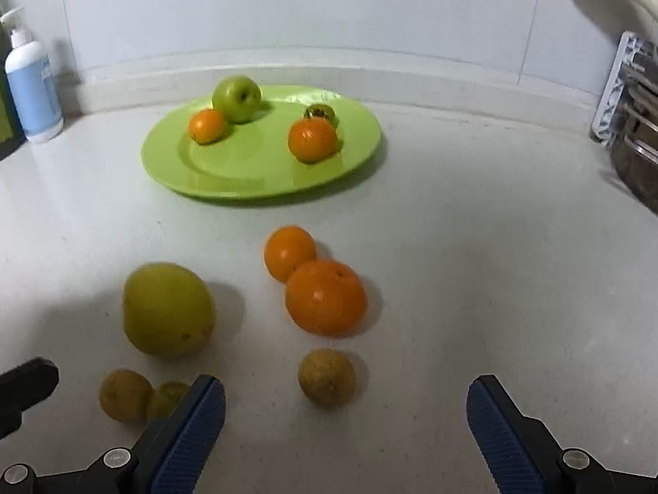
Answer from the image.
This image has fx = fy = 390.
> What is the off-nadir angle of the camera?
47 deg.
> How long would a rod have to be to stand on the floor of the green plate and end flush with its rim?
1.6 centimetres.
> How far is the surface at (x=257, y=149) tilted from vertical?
89 deg.
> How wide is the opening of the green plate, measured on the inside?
19.9 centimetres.
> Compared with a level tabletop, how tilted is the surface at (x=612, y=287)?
0 deg.
